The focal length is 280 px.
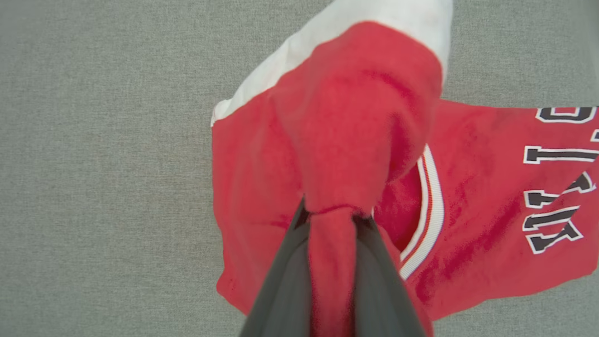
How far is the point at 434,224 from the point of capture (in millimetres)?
180

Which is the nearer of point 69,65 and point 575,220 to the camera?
point 575,220

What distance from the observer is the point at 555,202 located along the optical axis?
174 millimetres

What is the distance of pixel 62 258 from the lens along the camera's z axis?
24.0 cm

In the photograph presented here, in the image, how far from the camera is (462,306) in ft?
0.63

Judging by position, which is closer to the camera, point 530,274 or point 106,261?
point 530,274

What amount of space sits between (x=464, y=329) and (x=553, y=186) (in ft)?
0.43

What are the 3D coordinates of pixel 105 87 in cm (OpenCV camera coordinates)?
(-16.6, -6.9, 24.2)

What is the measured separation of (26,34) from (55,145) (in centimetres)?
11.6

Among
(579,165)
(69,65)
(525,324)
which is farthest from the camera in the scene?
(69,65)

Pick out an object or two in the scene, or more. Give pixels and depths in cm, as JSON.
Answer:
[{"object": "red knit jersey garment", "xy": [494, 198], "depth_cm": 18.1}]

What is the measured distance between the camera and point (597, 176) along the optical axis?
175 millimetres

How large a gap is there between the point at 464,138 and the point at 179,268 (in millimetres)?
241

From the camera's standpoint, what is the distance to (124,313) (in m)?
0.24

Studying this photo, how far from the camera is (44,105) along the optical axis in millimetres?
247

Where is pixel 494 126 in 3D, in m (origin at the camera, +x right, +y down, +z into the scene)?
(0.140, -0.030, 0.186)

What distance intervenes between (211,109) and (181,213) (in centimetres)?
8.8

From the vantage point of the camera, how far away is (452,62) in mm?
219
